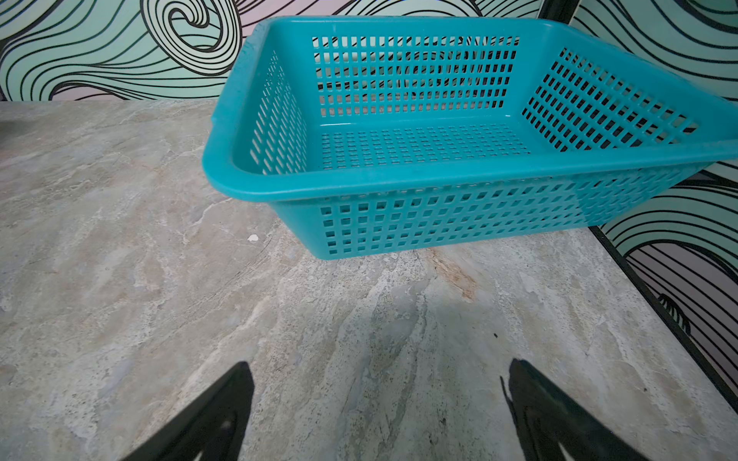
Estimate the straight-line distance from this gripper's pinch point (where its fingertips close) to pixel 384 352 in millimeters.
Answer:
83

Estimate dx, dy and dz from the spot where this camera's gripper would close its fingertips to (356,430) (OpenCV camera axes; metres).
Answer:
(-0.011, 0.057, 0.052)

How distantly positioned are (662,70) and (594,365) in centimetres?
23.7

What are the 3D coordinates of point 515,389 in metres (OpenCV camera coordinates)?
(0.053, 0.059, 0.100)

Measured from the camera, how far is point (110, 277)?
0.643 ft

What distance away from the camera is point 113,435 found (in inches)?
5.47

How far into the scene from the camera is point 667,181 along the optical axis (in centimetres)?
18.9

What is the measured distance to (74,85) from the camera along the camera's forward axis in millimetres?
360

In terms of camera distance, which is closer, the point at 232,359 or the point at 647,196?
the point at 232,359

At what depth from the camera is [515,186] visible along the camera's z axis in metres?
0.158

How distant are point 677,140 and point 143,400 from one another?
409 mm

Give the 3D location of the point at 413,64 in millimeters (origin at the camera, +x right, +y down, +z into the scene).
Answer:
(42, -184, 313)

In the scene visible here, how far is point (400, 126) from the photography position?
346mm

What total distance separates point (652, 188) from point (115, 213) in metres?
0.448

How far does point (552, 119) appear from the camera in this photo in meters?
0.315

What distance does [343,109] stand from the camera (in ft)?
1.077

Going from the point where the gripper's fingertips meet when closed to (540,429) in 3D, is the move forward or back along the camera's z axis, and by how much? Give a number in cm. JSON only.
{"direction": "back", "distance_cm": 3.0}

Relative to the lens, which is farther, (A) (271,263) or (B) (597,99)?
(B) (597,99)

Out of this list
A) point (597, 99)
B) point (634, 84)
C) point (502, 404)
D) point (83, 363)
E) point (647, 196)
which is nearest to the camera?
point (502, 404)

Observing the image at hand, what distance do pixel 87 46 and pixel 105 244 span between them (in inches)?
11.96

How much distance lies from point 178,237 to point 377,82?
262 mm

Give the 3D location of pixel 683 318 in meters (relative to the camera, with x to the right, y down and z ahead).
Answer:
(0.292, 0.082, 0.247)

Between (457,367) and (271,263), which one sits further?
(271,263)

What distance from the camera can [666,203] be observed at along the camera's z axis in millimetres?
253

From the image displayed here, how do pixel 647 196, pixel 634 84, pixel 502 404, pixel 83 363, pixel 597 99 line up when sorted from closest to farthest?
pixel 502 404, pixel 83 363, pixel 647 196, pixel 634 84, pixel 597 99

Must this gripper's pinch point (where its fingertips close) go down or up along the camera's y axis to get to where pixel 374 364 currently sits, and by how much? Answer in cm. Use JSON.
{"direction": "down", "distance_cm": 3.3}

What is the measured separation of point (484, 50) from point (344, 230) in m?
0.295
